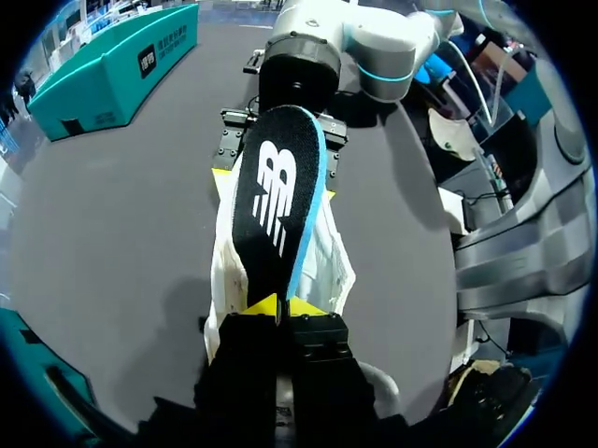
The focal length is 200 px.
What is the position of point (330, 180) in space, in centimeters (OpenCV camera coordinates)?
(3.7, -4.2, 19.1)

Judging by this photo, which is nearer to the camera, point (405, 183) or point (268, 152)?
point (268, 152)

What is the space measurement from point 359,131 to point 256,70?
0.223m

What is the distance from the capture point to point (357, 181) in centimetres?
27.9

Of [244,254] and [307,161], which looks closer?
[307,161]

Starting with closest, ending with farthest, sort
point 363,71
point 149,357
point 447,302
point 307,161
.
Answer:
point 307,161 → point 149,357 → point 363,71 → point 447,302

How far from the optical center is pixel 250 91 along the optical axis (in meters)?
0.294

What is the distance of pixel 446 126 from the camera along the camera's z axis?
1315 millimetres

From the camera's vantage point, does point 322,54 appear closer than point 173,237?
Yes

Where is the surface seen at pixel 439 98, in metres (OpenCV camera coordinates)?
(2.766, -2.352, 2.366)

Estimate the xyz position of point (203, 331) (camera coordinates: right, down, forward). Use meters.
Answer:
(-0.092, 0.111, 0.166)

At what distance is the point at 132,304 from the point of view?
151mm

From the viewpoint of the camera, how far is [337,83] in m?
0.129

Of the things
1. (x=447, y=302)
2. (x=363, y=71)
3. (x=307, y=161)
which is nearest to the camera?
(x=307, y=161)

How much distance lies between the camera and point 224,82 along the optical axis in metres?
0.288

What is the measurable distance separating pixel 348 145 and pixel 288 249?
0.259 meters

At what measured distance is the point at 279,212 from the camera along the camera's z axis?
0.115 metres

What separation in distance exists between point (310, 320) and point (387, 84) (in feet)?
1.099

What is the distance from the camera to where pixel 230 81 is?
0.959ft

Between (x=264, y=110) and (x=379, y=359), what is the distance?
326 millimetres

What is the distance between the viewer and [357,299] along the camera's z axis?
21.9 cm

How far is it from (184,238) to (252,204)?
0.112 m

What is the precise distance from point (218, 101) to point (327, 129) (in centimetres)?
21.3
